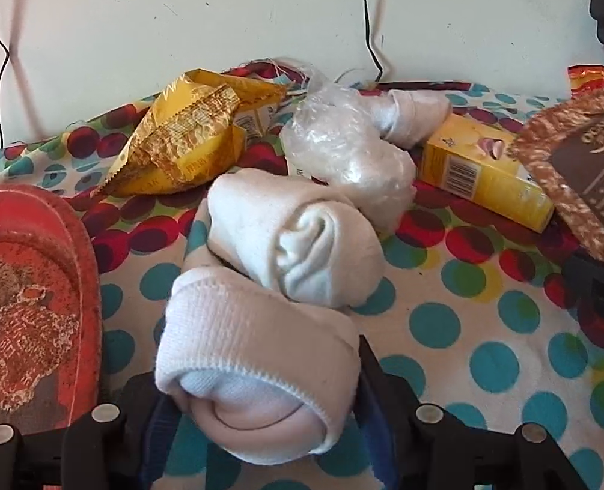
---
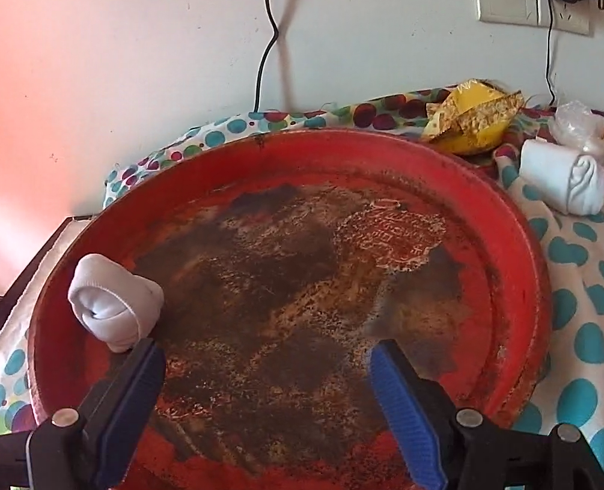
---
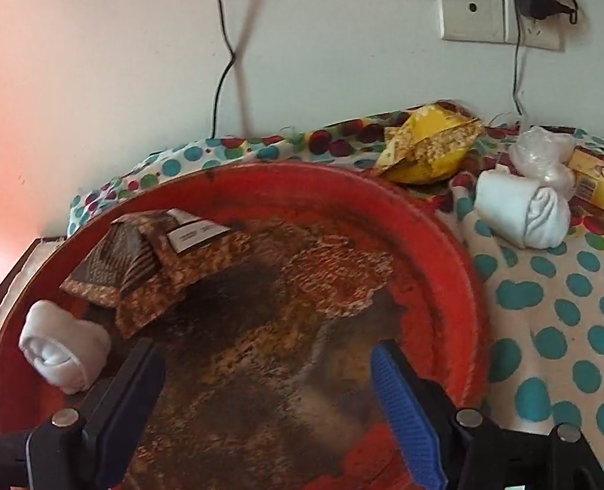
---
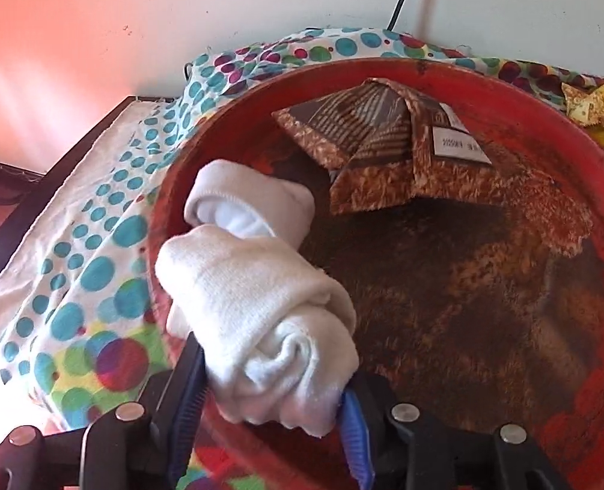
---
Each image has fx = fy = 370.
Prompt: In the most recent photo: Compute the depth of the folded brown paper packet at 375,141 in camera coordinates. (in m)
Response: ~0.169 metres

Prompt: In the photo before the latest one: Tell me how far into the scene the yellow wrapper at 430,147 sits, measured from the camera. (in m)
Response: ~0.309 metres

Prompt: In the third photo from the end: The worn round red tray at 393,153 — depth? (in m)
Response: ~0.300 metres

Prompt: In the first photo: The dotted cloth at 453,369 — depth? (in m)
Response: ~0.140 metres

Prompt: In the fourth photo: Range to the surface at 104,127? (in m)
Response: ~0.558 metres

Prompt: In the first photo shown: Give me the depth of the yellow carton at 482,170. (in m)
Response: ~0.192 metres

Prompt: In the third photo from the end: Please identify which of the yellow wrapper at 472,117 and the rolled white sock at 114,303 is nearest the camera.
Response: The rolled white sock

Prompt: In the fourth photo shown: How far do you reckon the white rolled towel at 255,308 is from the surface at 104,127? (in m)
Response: ~0.609 metres

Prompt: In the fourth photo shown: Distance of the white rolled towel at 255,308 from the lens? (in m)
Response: ~0.099 metres

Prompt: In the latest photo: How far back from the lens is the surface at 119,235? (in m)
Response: ~0.209 metres

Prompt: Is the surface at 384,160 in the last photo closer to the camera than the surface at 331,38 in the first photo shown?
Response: Yep

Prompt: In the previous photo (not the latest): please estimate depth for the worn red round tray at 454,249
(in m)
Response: ~0.213 metres

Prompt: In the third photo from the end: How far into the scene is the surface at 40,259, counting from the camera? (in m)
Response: ~0.567 metres

